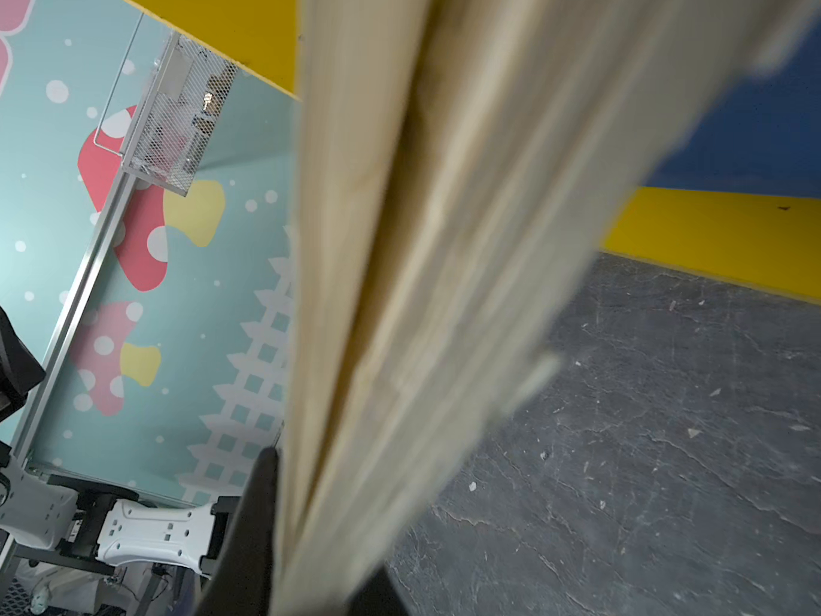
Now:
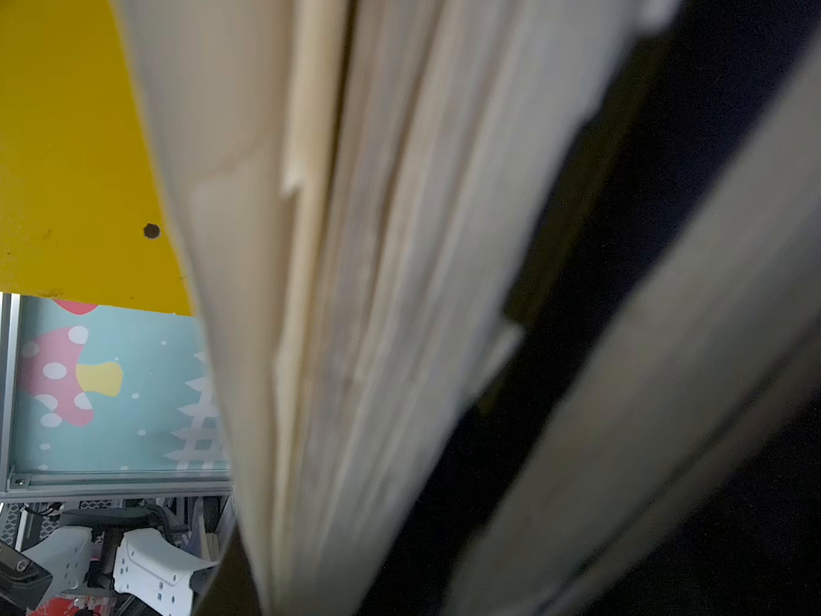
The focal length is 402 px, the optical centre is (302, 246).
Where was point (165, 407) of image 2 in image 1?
[188, 411]
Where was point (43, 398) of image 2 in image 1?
[84, 375]
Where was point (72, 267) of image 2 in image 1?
[257, 49]
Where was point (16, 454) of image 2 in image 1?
[39, 438]
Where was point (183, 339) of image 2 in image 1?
[220, 336]
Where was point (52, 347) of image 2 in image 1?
[108, 320]
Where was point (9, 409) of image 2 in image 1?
[55, 374]
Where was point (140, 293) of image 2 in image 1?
[285, 77]
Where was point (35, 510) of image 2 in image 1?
hidden
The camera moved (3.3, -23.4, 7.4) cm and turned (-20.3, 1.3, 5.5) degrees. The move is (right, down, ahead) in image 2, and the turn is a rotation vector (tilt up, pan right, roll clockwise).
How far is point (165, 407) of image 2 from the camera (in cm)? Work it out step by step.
Same point in image 1: (188, 411)
Lens distortion: small, but non-square pixels can throw off triangulation
Depth by eye ≈ 70.5 cm
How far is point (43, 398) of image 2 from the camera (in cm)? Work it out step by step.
Same point in image 1: (84, 375)
Lens distortion: small, but non-square pixels can throw off triangulation
Depth by eye ≈ 63.4 cm
